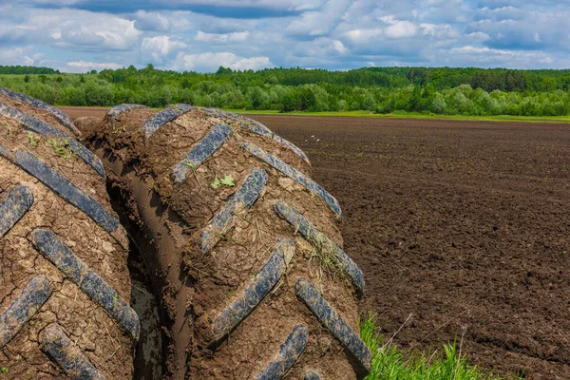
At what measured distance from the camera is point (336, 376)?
2.21m

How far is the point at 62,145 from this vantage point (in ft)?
7.20

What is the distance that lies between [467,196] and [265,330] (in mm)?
10383

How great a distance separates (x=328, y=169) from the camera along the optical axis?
51.4ft

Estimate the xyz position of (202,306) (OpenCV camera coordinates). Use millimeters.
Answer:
(-265, 375, 2102)

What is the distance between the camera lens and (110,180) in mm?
2406

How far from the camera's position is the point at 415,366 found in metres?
4.34

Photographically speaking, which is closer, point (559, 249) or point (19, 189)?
point (19, 189)

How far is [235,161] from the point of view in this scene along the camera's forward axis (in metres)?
2.34

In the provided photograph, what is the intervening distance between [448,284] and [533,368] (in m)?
1.88

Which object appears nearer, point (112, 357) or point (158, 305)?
point (112, 357)

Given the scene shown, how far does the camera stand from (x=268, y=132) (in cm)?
264

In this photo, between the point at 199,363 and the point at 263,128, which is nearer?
the point at 199,363

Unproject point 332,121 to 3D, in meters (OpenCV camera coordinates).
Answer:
(2.99, -4.29, 40.59)

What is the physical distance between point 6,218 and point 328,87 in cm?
6783

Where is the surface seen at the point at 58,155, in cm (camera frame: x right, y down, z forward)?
(-75, -11, 216)

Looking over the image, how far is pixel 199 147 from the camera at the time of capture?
7.66ft

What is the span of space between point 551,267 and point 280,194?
6.33 m

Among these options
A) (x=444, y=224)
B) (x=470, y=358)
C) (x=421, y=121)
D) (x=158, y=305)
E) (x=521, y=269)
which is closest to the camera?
(x=158, y=305)

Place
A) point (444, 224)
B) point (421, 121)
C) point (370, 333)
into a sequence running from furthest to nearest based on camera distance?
point (421, 121) > point (444, 224) > point (370, 333)

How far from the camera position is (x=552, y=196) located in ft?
41.3

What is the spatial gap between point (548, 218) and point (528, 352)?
522 cm

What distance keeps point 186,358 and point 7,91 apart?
1.17 meters
